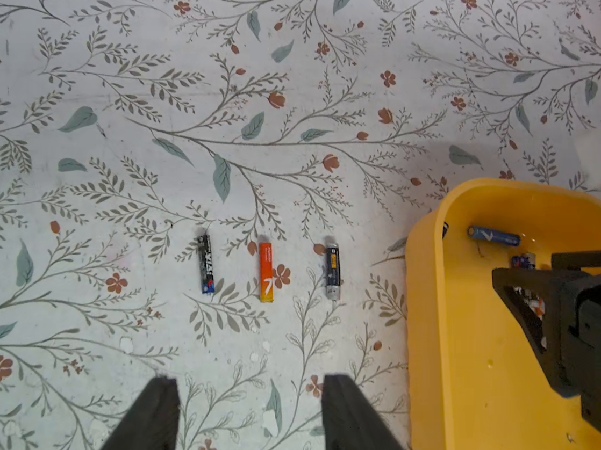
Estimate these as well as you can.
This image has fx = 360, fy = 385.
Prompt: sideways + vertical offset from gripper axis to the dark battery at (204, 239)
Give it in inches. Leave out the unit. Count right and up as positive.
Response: -1.7, -2.7

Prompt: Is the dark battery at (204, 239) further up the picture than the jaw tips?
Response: yes

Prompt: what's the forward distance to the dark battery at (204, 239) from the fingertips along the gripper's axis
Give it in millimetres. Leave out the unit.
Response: 169

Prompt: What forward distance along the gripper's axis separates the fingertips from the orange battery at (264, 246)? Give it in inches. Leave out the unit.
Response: 6.8

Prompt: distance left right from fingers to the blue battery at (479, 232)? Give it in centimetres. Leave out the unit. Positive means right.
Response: +18.6

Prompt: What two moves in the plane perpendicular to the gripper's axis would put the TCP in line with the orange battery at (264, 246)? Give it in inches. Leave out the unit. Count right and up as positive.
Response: +0.1, -3.0

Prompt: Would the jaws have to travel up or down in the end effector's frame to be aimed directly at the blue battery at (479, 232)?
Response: down

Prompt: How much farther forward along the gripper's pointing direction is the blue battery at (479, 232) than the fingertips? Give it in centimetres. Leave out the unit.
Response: 19.4

